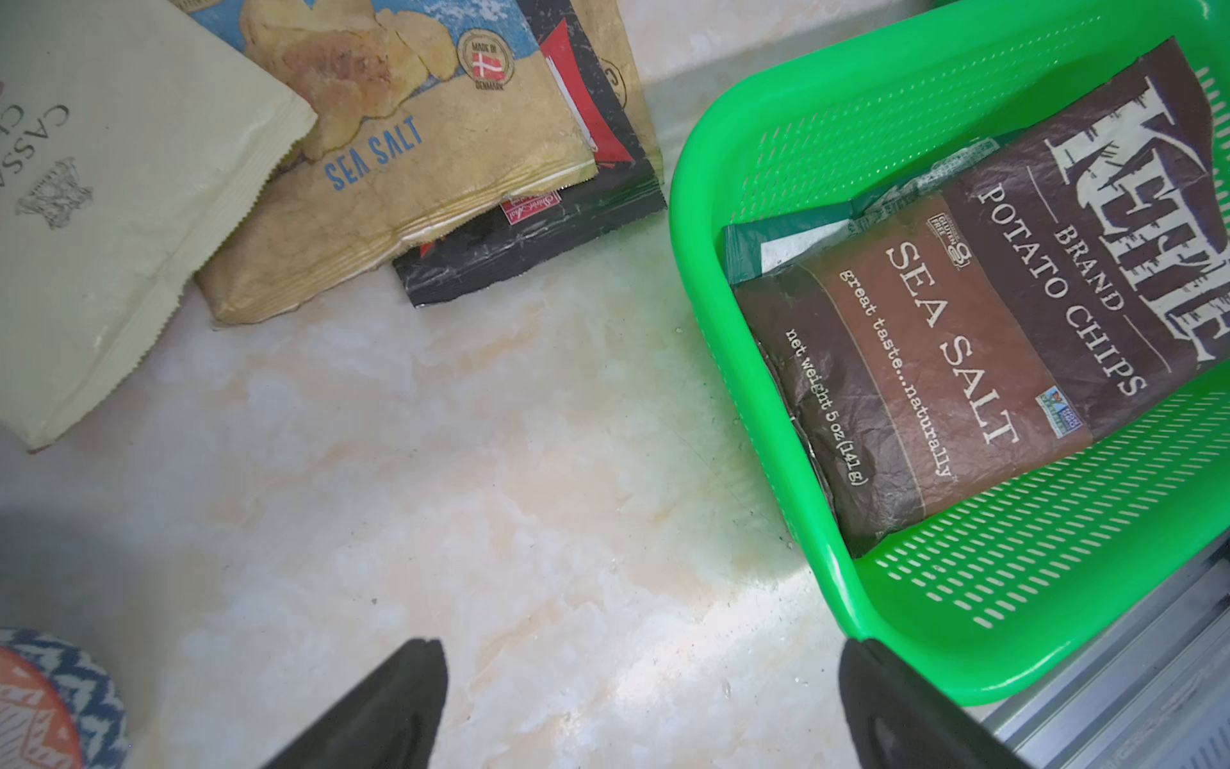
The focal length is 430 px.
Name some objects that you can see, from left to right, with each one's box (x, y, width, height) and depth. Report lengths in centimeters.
tan sea salt chip bag: [176, 0, 420, 324], 22.0 cm
black snack bag: [393, 0, 273, 306], 23.6 cm
green plastic basket: [669, 0, 561, 705], 20.6 cm
black snack bag: [736, 40, 494, 517], 23.5 cm

